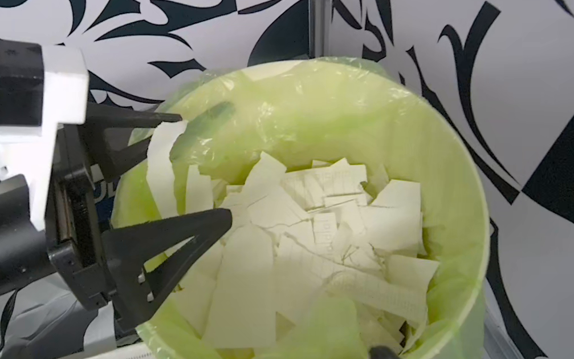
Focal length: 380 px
### Determine whether the spot at [86, 43] is located at a distance greater than 200 cm from the camera.
Options: No | Yes
No

### What is the distance between the camera and the spot at [525, 242]?
Options: 47.0 cm | 23.8 cm | 12.0 cm
47.0 cm

### camera to the spot at [420, 278] longer than camera to the spot at [156, 73]?
Options: No | Yes
No

### Estimate how far from the lens the spot at [476, 6] is.
Options: 43.0 cm | 29.1 cm
43.0 cm

